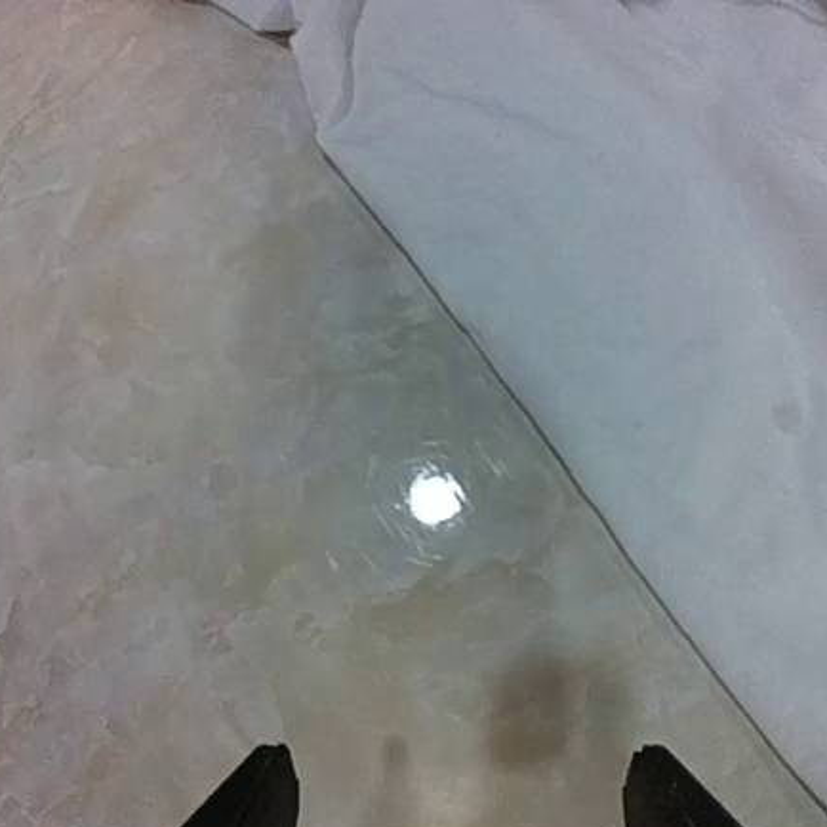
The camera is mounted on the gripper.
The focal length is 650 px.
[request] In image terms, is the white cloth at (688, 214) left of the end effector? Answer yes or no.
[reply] no
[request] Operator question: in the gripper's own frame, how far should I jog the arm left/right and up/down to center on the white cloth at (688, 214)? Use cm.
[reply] right 7.7 cm, up 7.4 cm
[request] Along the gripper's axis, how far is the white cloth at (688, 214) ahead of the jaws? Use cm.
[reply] 15.4 cm
